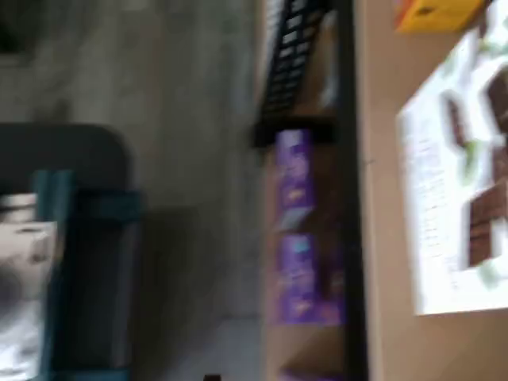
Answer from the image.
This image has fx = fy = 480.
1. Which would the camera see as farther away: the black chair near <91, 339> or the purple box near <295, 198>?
purple box
